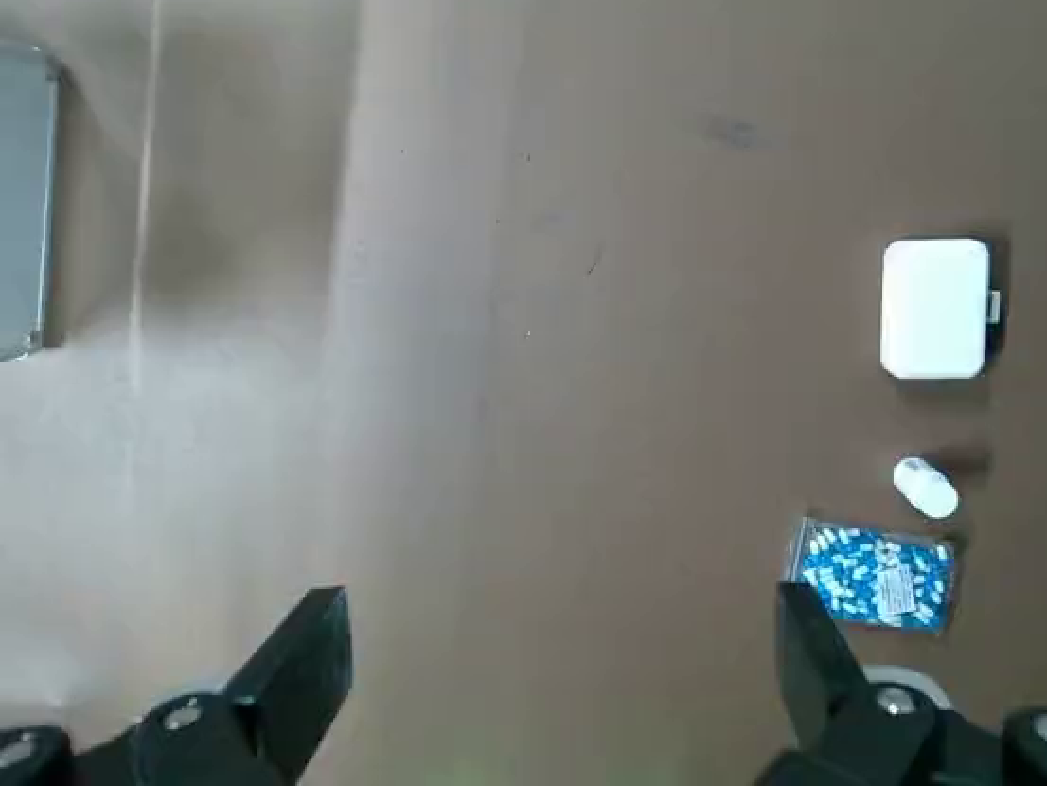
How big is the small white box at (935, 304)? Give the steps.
Physical size ~ 10.7 cm
Opposite edges: (935, 239), (935, 377)
Size in the image = 377 - 239 = 138 px
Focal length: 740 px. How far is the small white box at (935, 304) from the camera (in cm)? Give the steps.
Depth = focal length * physical size / size in the image = 740 * 10.7 / 138 = 57.4 cm
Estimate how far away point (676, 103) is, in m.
0.575
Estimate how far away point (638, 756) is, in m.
0.659
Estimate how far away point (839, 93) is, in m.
0.571
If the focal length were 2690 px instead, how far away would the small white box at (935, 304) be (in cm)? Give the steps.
Depth = focal length * physical size / size in the image = 2690 * 10.7 / 138 = 208.6 cm
